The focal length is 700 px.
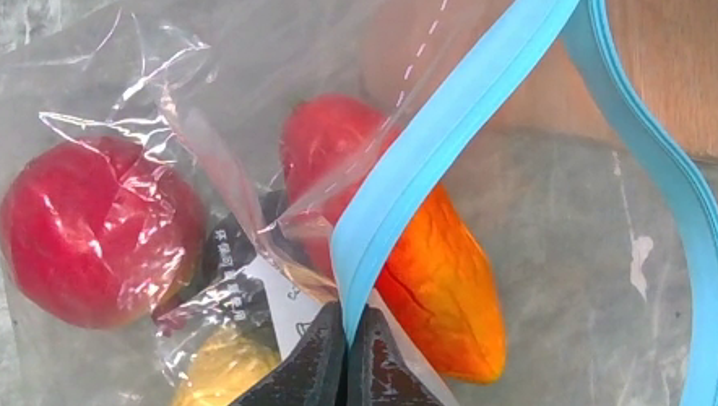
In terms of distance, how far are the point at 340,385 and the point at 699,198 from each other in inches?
5.28

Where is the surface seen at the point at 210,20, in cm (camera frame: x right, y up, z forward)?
(-6.9, 8.5, 33.6)

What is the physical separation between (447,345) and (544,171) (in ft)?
0.511

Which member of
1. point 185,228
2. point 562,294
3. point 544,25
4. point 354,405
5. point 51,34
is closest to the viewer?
point 354,405

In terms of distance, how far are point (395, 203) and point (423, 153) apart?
0.011 m

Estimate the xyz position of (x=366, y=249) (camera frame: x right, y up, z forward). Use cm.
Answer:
(0.1, -0.8, 12.5)

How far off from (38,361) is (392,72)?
205mm

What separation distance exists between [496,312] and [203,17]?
0.649 feet

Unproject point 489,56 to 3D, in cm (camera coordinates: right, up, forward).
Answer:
(2.6, 2.9, 14.0)

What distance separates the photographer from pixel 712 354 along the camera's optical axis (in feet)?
0.673

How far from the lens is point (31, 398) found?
0.991 feet

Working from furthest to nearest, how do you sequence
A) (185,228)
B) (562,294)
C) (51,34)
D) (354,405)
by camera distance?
(562,294)
(51,34)
(185,228)
(354,405)

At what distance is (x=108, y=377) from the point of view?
30.8 centimetres

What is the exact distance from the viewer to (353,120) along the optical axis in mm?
227

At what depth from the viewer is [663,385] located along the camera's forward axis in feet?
1.159

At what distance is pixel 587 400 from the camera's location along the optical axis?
0.345m

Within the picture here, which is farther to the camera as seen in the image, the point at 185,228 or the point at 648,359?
the point at 648,359

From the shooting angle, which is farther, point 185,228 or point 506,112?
point 506,112

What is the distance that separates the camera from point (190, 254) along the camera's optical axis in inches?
10.62

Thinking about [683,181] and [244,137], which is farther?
[244,137]

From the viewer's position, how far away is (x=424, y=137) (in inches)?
5.17

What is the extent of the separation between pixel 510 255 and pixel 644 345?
0.283ft

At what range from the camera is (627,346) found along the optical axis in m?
0.353
